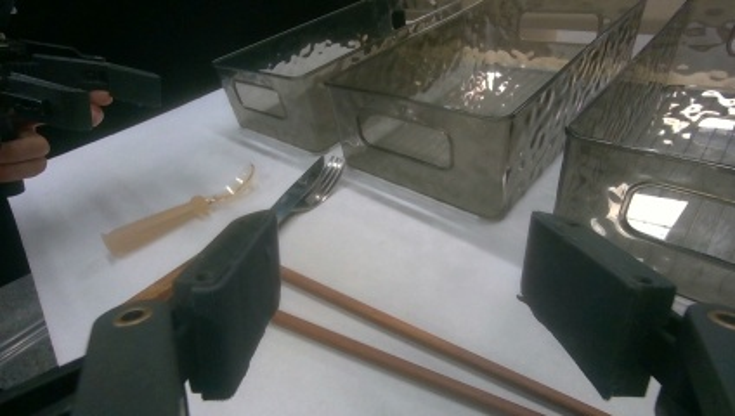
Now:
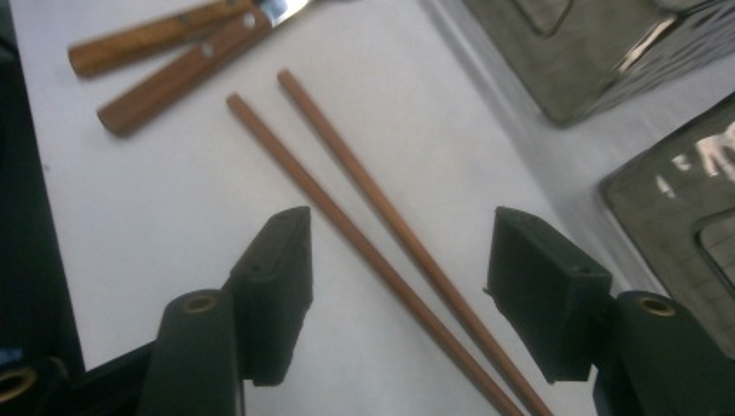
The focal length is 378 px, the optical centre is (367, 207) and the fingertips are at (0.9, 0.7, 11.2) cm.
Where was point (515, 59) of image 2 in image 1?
[442, 195]
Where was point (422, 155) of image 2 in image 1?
[409, 279]
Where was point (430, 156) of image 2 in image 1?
[417, 278]
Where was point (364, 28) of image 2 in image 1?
[328, 221]
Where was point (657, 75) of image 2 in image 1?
[533, 164]
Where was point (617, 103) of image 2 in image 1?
[525, 189]
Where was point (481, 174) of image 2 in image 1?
[462, 272]
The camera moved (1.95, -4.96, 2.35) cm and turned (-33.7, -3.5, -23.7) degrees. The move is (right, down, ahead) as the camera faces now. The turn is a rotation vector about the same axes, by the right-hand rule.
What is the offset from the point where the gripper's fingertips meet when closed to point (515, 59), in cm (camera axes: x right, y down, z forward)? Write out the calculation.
Same point in image 1: (442, 195)
Lens distortion: small
With the camera's turn undone = (442, 195) rotated by (33.7, 3.5, 23.7) degrees = (534, -9)
Shift in y = -9 - 59 = -68 px
Pixels from centre = -9 - 207 = -216 px
Depth = (focal length * move down - pixels from centre * move ahead) / shift = (378 * (-4.96) - (-216) * 2.35) / (-68) = (-1874.88 - (-507.6)) / (-68) = -1367.28 / (-68) = 20.1 cm
Right of the camera = (x - centre x) * depth / focal length = (515 - 367) * 20.1 / 378 = 7.9 cm
Down from the camera = (y - centre y) * depth / focal length = (59 - 207) * 20.1 / 378 = -7.9 cm
From the fingertips = (right, down, depth) - fingertips = (7.9, -7.9, 20.1) - (0.9, 0.7, 11.2) = (7.0, -8.6, 8.9) cm
Would closing now pinch that exact spot? no
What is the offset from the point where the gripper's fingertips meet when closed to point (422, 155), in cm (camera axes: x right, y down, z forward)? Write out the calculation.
Same point in image 1: (409, 279)
Lens distortion: small
With the camera's turn undone = (409, 279) rotated by (33.7, 3.5, 23.7) degrees = (449, 71)
Shift in y = 71 - 155 = -84 px
Pixels from centre = 71 - 207 = -136 px
Depth = (focal length * move down - pixels from centre * move ahead) / shift = (378 * (-4.96) - (-136) * 2.35) / (-84) = (-1874.88 - (-319.6)) / (-84) = -1555.28 / (-84) = 18.5 cm
Right of the camera = (x - centre x) * depth / focal length = (422 - 367) * 18.5 / 378 = 2.7 cm
Down from the camera = (y - centre y) * depth / focal length = (155 - 207) * 18.5 / 378 = -2.5 cm
From the fingertips = (right, down, depth) - fingertips = (2.7, -2.5, 18.5) - (0.9, 0.7, 11.2) = (1.8, -3.2, 7.3) cm
Would closing now pinch that exact spot? no
